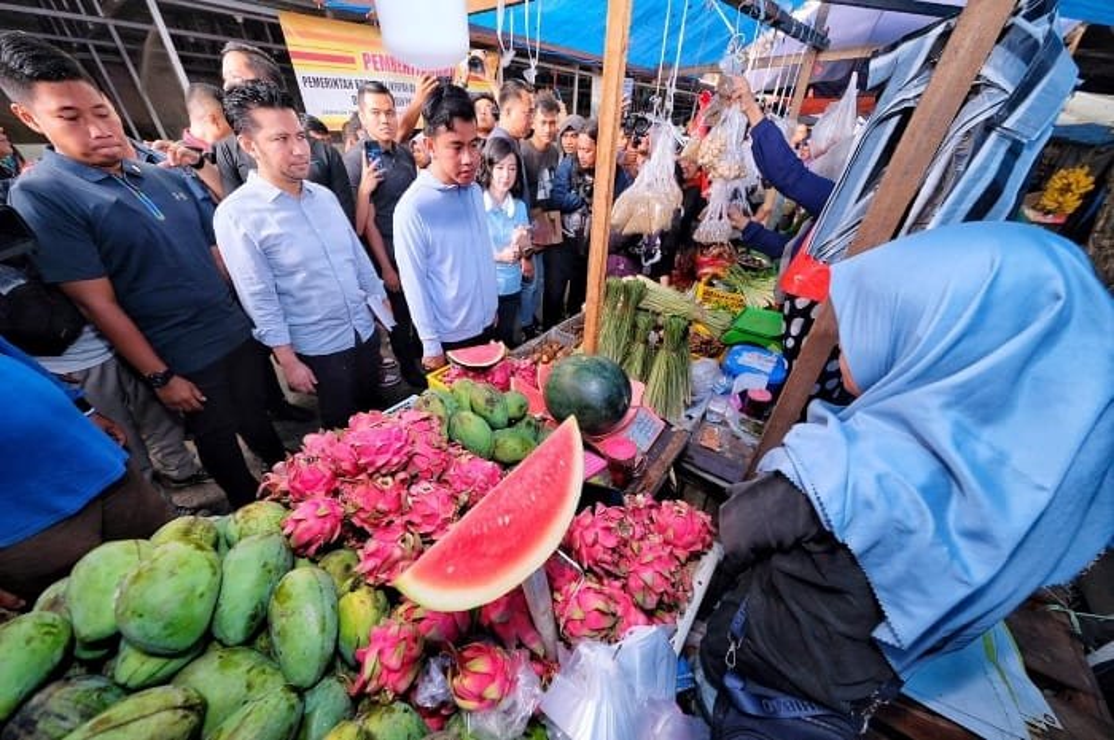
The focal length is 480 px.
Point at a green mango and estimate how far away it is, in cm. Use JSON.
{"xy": [303, 624], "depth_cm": 61.2}
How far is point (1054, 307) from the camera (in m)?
0.619
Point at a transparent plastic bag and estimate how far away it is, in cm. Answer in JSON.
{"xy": [651, 190], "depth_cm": 178.5}
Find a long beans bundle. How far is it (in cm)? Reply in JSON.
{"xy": [670, 371], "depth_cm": 138.0}
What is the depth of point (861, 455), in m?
0.660
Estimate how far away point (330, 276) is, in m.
1.307
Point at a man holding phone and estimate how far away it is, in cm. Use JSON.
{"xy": [382, 206], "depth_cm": 191.4}
